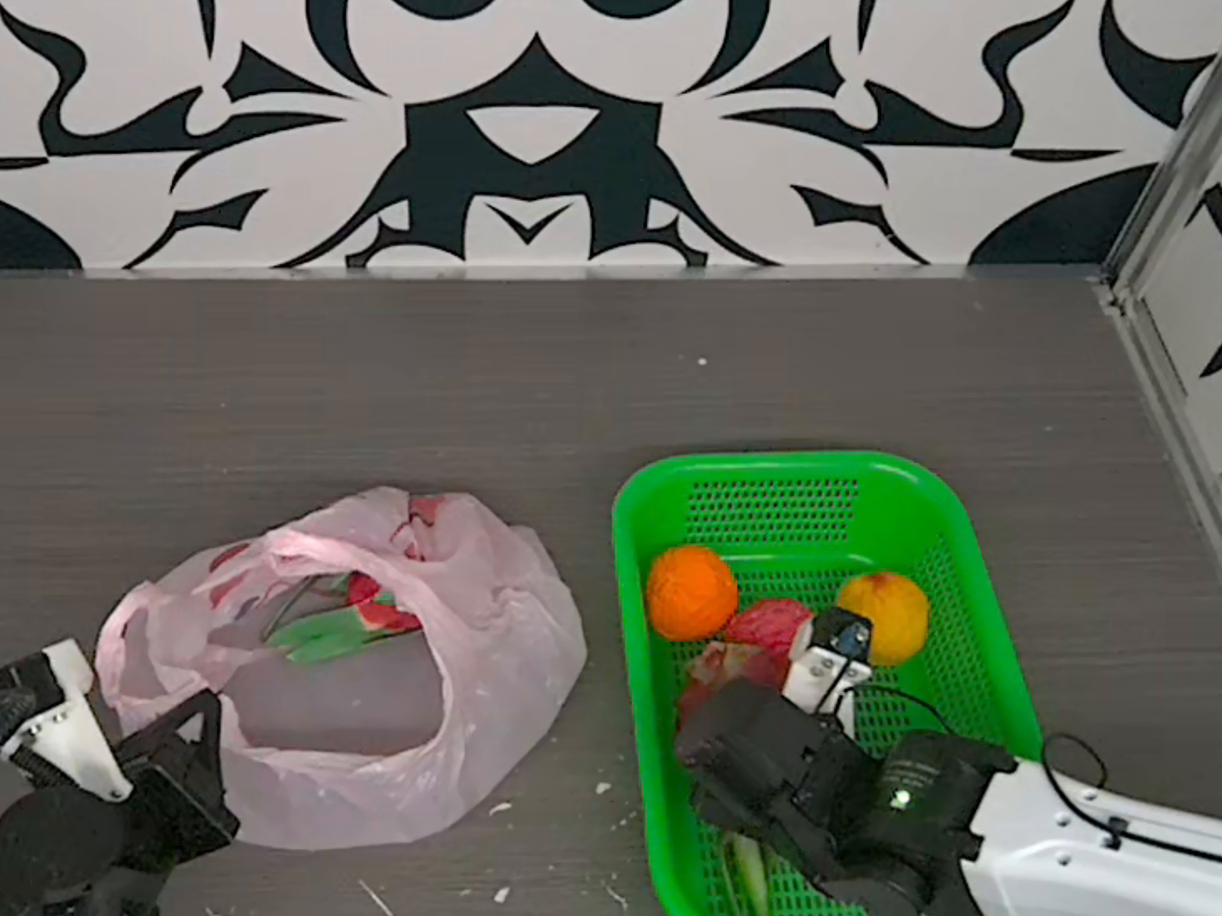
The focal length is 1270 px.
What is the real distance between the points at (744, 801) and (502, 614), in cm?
25.1
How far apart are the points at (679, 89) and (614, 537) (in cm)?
43.7
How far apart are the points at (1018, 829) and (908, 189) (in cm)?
79.5
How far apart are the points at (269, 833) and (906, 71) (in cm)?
83.5
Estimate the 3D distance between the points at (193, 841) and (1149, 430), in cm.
91.5
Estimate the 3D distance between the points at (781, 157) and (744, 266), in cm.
13.6
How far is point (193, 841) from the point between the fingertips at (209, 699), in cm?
10.5
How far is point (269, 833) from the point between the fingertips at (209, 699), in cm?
12.6
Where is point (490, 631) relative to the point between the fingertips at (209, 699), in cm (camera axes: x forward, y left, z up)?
7.0, -17.2, 2.9
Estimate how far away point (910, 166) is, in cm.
120.4
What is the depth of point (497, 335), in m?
1.242
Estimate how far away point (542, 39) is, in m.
1.100
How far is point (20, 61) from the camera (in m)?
1.108
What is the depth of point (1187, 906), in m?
0.505
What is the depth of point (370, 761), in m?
0.766
